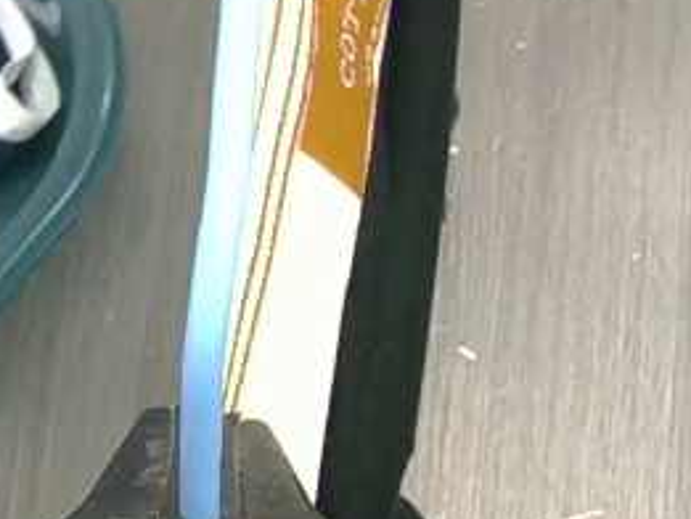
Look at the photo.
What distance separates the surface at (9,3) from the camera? approx. 17.0 inches
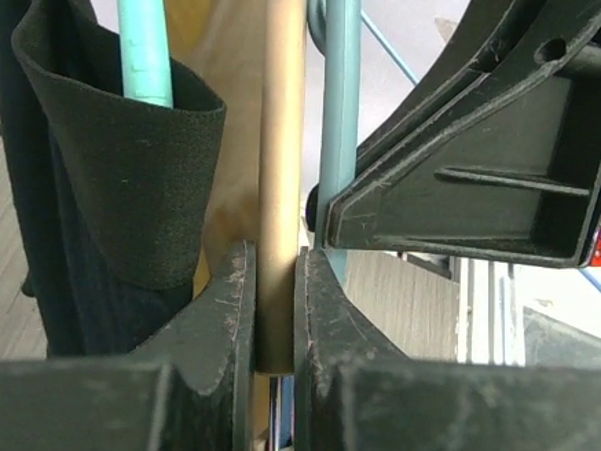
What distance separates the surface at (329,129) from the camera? approx. 6.2 inches
